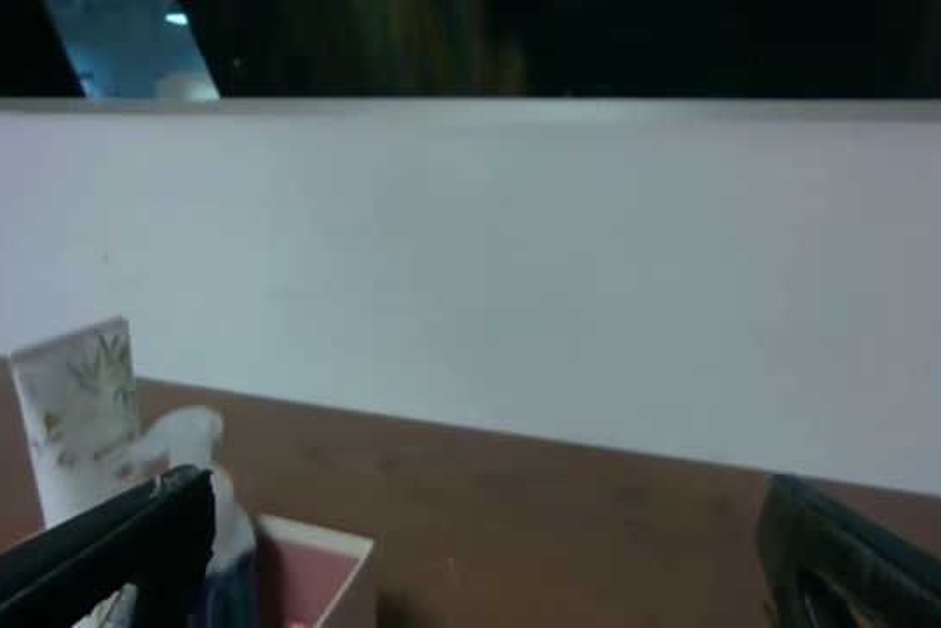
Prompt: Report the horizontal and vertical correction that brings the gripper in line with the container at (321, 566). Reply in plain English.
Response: Shift 0.095 metres to the left and 0.206 metres down.

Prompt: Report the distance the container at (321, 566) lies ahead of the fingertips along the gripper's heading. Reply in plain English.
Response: I'd say 0.170 metres.

